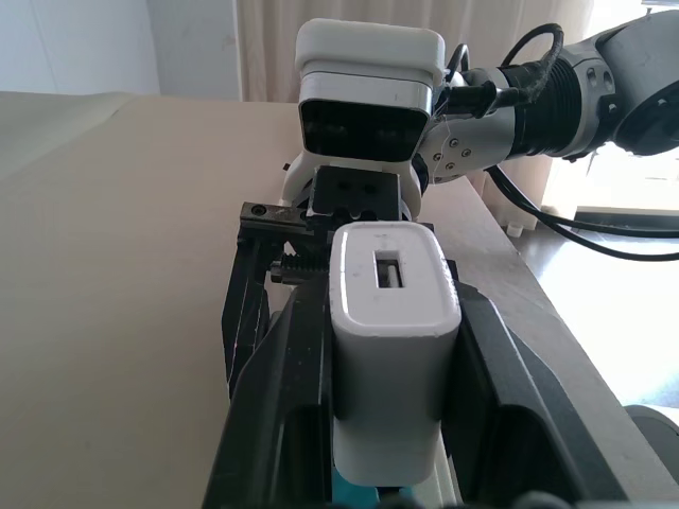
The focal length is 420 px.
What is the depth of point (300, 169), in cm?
19.0
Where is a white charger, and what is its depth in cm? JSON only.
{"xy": [390, 338], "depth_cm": 6.7}
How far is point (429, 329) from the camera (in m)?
0.067
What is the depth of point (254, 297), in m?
0.162
